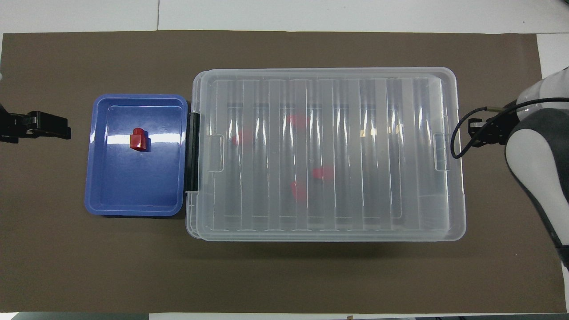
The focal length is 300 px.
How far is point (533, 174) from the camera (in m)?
0.345
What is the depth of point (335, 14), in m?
0.910
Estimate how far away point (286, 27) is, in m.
0.910
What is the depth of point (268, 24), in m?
0.908
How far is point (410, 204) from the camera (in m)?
0.661
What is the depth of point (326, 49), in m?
0.891
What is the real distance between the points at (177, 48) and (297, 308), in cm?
80.8
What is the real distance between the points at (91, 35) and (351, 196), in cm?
88.6
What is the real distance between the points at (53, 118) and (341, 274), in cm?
72.1
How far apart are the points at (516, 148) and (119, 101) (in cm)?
90.2
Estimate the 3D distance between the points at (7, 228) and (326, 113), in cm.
92.1
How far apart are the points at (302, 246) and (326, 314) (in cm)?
18.8
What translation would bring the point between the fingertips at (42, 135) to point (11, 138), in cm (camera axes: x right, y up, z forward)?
2.1, -1.1, -8.4
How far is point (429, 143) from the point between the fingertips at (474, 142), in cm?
8.8
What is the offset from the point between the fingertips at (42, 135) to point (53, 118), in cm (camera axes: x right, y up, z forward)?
7.3, 2.1, -7.1
